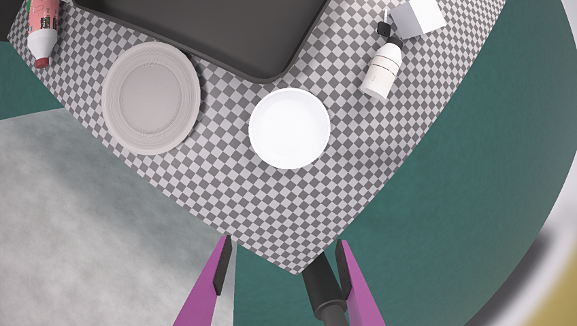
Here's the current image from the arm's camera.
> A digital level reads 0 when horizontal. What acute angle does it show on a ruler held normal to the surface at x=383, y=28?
89°
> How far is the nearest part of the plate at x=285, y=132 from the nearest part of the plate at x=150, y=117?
8.2 centimeters
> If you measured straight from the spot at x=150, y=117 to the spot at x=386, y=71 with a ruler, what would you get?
39.4 centimeters
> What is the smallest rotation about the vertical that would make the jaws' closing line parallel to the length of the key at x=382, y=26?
82°
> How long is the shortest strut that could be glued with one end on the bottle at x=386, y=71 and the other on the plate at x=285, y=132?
7.1 centimeters
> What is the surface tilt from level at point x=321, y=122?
41°
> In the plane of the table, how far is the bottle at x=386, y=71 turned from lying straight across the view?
65°
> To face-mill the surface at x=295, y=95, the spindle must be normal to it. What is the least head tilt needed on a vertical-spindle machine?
43°
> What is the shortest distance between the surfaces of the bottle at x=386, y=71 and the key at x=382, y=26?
1.1 centimeters
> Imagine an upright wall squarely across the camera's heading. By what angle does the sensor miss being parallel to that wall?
72°
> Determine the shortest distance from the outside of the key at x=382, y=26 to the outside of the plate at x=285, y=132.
17.3 centimeters
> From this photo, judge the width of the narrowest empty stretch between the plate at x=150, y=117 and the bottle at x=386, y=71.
25.6 centimeters
